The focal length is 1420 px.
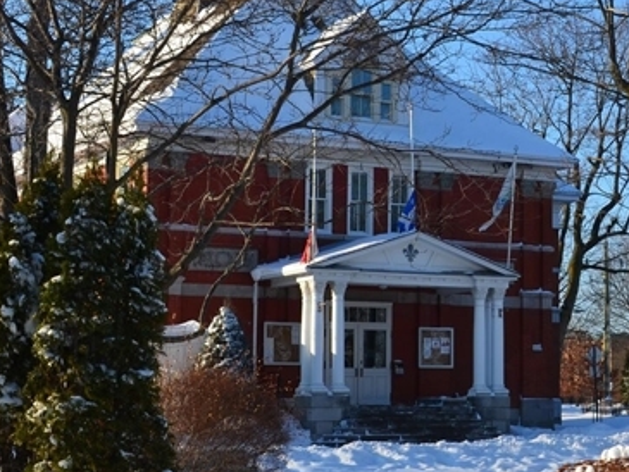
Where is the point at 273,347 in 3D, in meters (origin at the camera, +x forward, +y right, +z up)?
(36.20, -1.05, -2.83)

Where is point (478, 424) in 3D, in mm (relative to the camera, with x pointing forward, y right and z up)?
(35482, 4096, -4721)

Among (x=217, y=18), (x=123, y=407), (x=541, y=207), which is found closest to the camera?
(x=123, y=407)

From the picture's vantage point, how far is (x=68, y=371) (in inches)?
378

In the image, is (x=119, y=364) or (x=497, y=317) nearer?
(x=119, y=364)

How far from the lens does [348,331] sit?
1461 inches

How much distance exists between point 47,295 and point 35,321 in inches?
13.4

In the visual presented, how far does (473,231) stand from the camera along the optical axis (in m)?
38.2

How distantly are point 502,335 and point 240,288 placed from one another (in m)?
6.89

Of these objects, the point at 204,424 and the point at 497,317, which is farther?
the point at 497,317

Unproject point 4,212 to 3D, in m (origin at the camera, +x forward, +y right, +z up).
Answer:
(12.24, -2.66, 0.20)

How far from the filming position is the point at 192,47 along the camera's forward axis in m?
11.8

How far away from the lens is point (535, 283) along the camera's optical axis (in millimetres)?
39768

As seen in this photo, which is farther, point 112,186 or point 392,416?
point 392,416

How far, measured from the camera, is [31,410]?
957cm

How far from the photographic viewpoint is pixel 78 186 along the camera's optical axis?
996 centimetres

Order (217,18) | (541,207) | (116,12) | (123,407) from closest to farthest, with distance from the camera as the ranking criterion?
1. (123,407)
2. (116,12)
3. (217,18)
4. (541,207)

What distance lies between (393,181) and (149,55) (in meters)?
23.2

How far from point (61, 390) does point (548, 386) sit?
31161 millimetres

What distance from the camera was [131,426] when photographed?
9.69 metres

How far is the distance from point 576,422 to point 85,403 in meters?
35.0

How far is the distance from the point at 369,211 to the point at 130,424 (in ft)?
88.2

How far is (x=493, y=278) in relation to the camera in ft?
118
